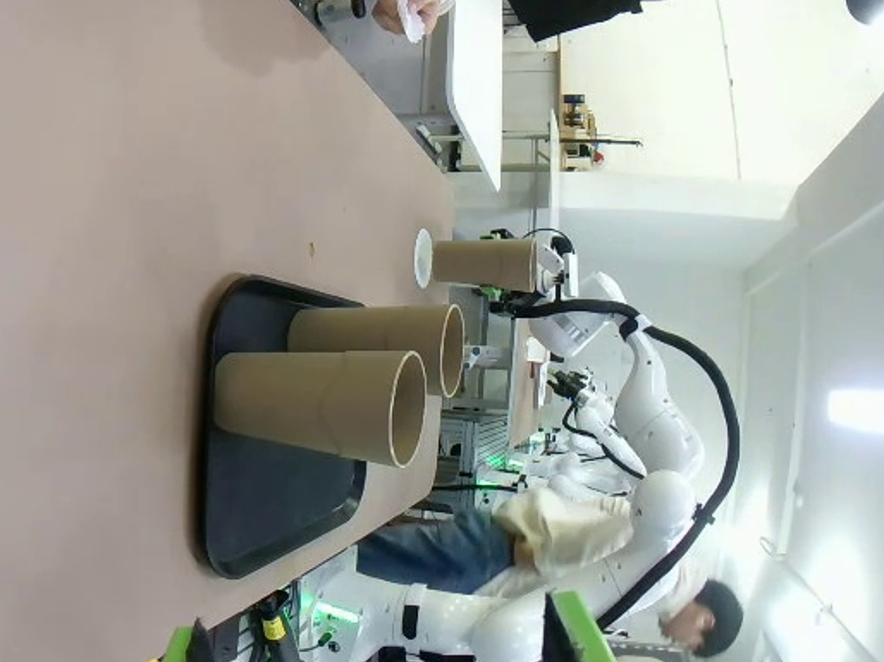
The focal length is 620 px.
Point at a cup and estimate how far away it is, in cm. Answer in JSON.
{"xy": [355, 404], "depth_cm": 42.7}
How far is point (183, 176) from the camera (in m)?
0.427
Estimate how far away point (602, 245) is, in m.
4.041
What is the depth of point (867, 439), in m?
2.534
